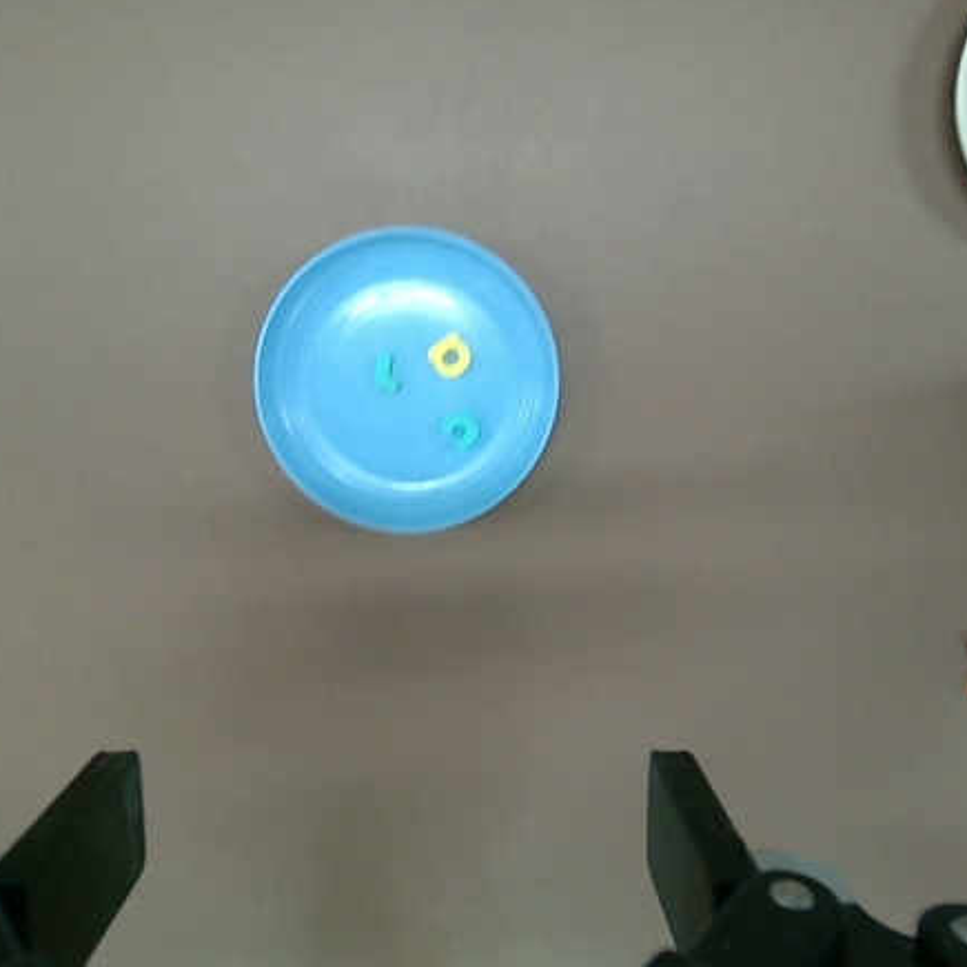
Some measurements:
from the fingertips, is the blue plate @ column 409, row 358 under 22 centimeters away
Write 1 for yes and 0 for no. 0
